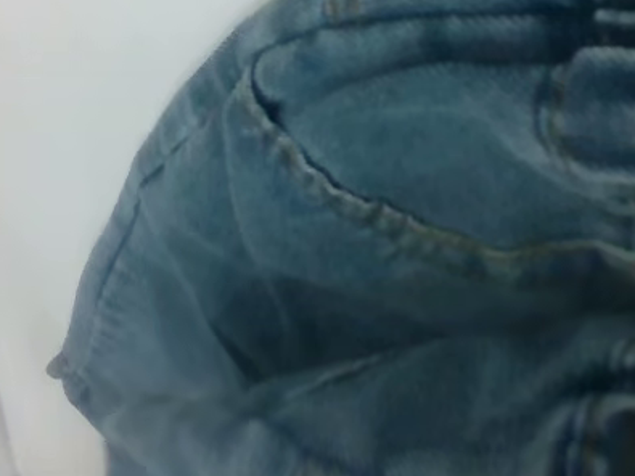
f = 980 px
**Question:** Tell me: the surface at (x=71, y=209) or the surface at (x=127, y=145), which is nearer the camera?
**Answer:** the surface at (x=127, y=145)

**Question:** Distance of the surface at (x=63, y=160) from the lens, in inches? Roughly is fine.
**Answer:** approx. 17in

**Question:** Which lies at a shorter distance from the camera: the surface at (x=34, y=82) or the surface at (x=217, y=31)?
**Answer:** the surface at (x=217, y=31)

